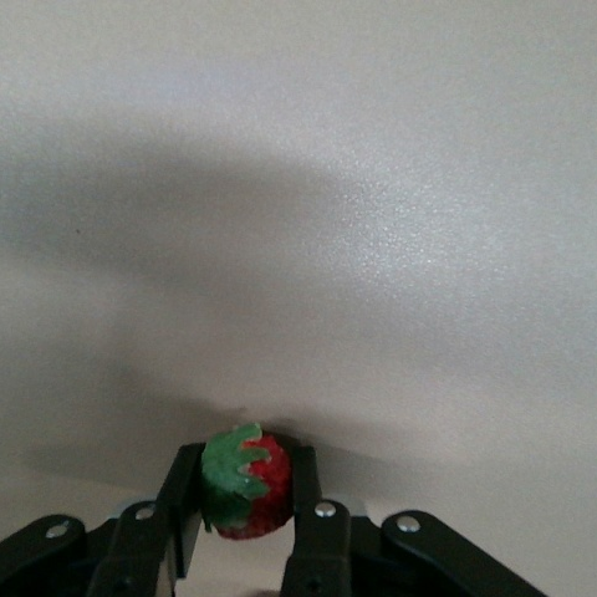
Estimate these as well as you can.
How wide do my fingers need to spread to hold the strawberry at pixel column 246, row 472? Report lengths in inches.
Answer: About 1.0in, judging by the image.
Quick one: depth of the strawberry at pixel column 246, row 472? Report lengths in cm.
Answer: Maybe 13.5cm.
